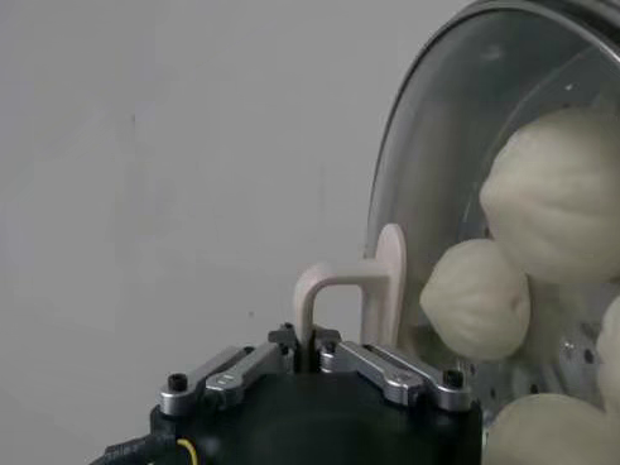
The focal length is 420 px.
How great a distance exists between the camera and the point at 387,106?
18.81 inches

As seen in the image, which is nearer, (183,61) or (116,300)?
(183,61)

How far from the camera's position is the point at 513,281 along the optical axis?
24.7cm

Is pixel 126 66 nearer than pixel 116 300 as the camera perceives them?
Yes

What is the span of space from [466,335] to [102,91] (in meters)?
0.439

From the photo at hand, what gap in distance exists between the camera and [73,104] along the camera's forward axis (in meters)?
0.451

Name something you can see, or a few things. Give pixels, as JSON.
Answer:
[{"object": "clear glass lid", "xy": [441, 114]}]

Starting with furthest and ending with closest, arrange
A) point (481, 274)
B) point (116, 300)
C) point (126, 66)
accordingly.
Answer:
point (116, 300) → point (126, 66) → point (481, 274)

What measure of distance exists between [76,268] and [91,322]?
70mm

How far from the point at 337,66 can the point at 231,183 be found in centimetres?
17.7

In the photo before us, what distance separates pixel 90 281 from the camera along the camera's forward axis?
0.484m

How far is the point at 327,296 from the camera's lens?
1.683 feet

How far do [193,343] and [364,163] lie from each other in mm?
299

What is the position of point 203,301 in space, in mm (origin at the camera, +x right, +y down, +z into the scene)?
(-130, 84, 500)

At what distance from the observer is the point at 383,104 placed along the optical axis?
477 millimetres

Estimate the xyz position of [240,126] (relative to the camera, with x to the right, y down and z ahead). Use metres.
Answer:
(-0.080, -0.119, 0.471)

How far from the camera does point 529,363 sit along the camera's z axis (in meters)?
0.251

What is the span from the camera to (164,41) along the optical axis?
1.467ft
